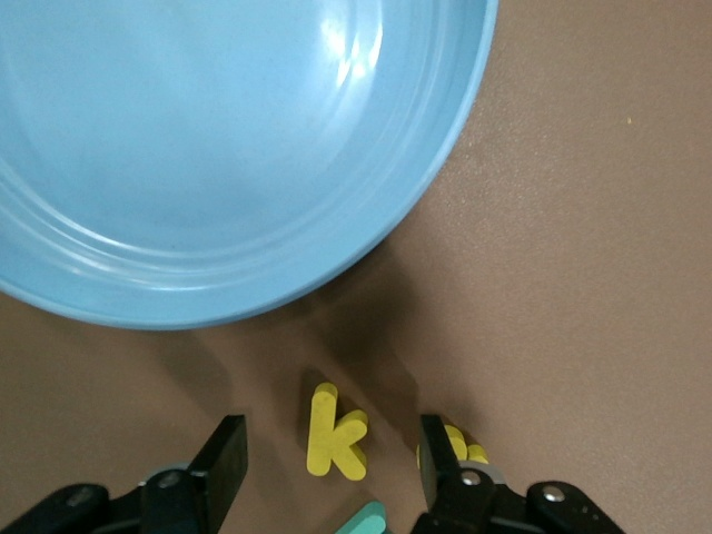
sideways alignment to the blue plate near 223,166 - 4 cm to the left
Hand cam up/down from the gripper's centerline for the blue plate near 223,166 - Up
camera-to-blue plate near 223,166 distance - 14 cm
